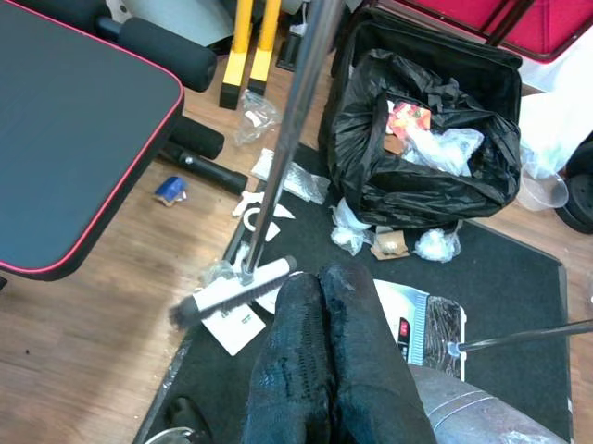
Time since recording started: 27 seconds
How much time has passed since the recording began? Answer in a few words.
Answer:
27 seconds
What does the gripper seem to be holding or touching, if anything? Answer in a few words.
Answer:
Nothing, its fingers look closed
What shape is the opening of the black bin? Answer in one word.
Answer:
Rectangular
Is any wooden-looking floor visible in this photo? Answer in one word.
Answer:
Yes
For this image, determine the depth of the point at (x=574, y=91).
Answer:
111.0 cm
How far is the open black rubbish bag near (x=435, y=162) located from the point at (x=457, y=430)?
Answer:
68.8 cm
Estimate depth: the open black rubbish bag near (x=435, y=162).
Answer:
88.2 cm
